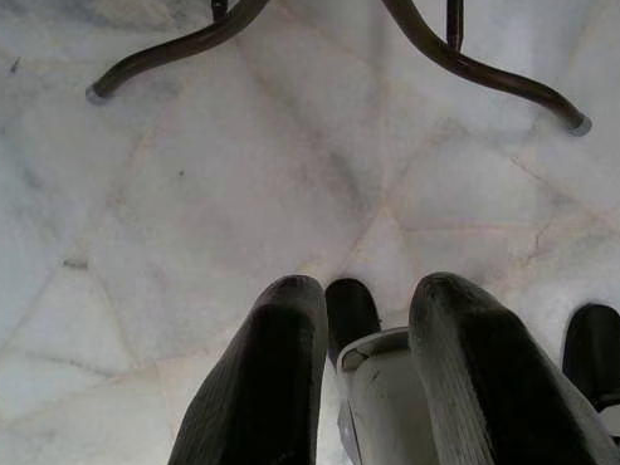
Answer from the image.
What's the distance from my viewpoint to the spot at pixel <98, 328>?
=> 26.3in from the camera.
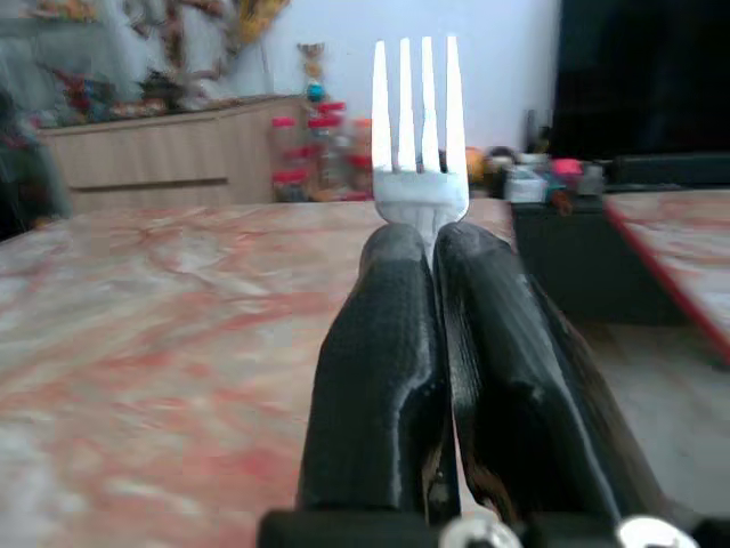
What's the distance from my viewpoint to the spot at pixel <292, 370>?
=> 14.8in from the camera.
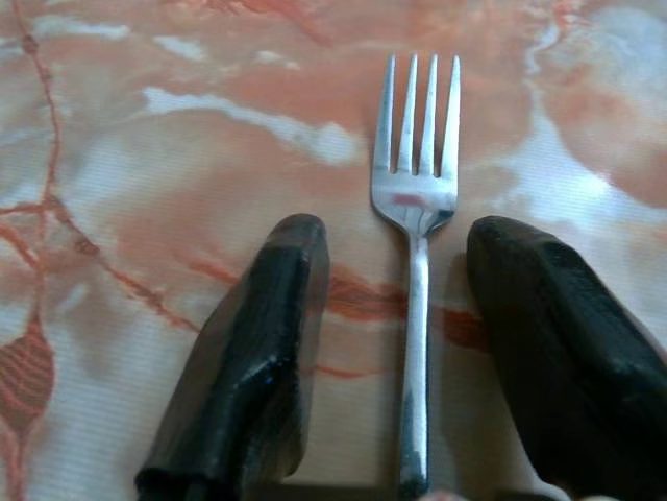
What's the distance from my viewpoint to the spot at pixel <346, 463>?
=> 3.2in from the camera.
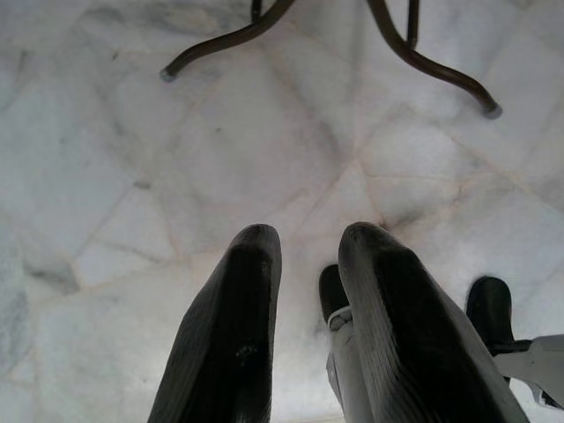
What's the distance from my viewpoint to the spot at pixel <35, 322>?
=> 26.6in from the camera.
